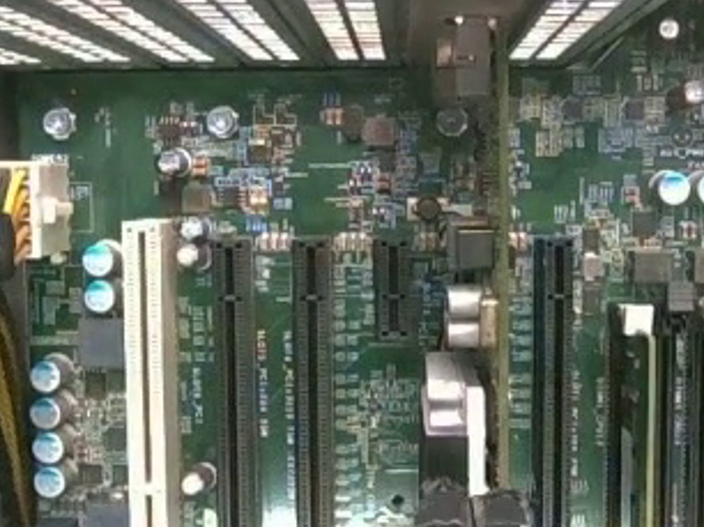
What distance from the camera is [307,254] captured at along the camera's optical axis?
0.235 metres

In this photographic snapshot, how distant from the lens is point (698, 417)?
23.1 cm

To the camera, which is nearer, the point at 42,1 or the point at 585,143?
the point at 42,1

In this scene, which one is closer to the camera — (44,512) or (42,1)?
(42,1)

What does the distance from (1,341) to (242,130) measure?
0.258 feet

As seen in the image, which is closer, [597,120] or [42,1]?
[42,1]

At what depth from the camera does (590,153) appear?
0.229m

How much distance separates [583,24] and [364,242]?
3.43 inches

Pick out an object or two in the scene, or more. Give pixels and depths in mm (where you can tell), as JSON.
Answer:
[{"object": "green motherboard", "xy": [376, 164], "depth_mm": 233}, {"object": "gpu", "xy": [477, 304]}]

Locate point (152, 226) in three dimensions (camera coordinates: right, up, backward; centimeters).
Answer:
(-4.8, 0.9, -22.5)

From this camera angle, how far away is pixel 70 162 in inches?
9.40

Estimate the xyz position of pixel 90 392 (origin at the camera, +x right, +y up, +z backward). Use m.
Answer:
(-0.068, -0.033, -0.242)

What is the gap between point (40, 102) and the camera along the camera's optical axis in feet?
0.781

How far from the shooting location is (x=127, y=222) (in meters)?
0.239

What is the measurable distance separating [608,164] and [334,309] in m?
0.080

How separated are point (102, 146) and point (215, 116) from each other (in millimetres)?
30

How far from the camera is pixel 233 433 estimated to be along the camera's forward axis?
240mm

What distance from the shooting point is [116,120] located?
23.7 cm
